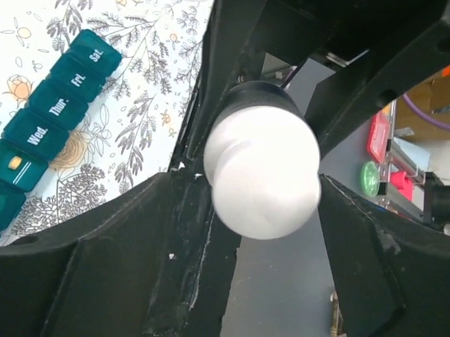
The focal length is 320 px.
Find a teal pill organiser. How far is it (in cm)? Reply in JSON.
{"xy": [59, 106], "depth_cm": 25.7}
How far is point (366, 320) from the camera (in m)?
0.09
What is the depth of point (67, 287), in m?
0.07
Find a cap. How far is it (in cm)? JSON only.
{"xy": [263, 164], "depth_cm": 11.2}
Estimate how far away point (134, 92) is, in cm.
33.1
